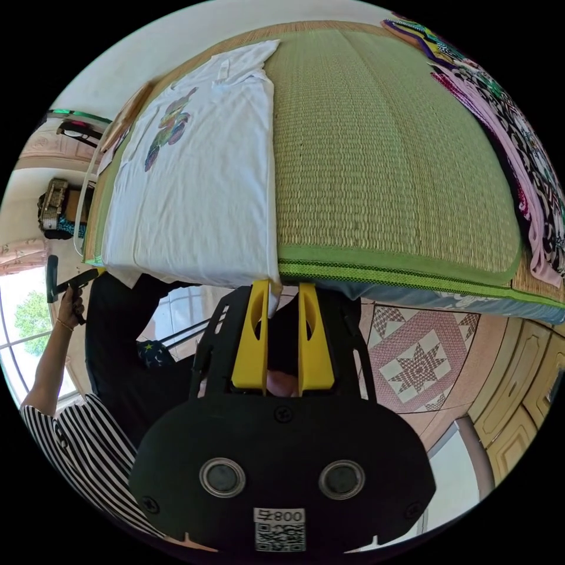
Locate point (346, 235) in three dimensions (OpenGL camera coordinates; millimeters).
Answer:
(61, 51, -150)

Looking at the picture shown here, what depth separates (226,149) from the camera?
175 millimetres

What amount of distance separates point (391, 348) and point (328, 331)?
0.881 m

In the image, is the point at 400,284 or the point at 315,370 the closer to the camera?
the point at 315,370

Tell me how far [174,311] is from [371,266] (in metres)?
1.413

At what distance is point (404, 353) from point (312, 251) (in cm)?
89.4

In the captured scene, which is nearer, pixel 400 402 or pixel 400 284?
pixel 400 284

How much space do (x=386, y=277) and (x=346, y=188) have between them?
0.100 metres

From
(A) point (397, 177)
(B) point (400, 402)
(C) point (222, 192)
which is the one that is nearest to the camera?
(A) point (397, 177)

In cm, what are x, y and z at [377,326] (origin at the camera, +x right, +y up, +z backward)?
(46.3, -19.4, -73.1)

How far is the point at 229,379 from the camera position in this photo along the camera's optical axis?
0.060 m

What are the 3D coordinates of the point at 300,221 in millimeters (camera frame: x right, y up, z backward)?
(17, 68, -163)

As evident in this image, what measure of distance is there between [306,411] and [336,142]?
0.785ft

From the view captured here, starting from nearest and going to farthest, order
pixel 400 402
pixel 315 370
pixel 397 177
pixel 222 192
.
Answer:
pixel 315 370 < pixel 397 177 < pixel 222 192 < pixel 400 402

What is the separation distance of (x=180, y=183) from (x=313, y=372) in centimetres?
30.3

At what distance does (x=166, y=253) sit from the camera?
0.715 ft

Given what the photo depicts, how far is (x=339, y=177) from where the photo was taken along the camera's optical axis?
148mm

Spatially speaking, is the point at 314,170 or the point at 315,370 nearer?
the point at 315,370

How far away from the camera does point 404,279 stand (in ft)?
0.450

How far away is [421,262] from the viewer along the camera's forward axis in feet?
0.425

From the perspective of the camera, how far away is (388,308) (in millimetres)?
703

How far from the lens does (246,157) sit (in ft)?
0.552

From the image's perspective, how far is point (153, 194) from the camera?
0.748ft
